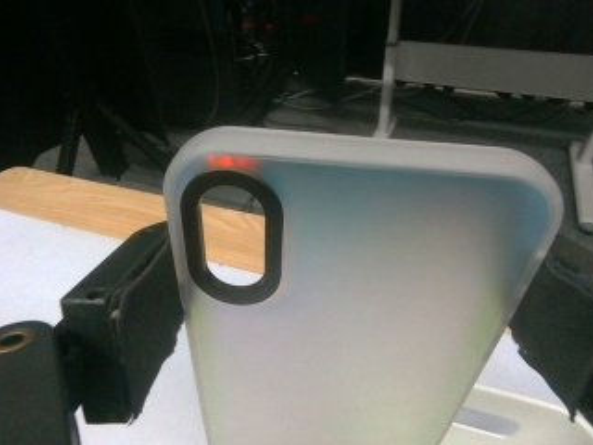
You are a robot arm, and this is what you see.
1. Work out how far the frosted white case near <353, 297> is from the camera's viewpoint. Use mm. Just the number.
79
2. Give me the range from the camera to the spot at pixel <395, 216>. Use mm. Just the number.
69
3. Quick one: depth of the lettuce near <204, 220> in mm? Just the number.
Not visible.
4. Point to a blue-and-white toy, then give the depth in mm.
Not visible.
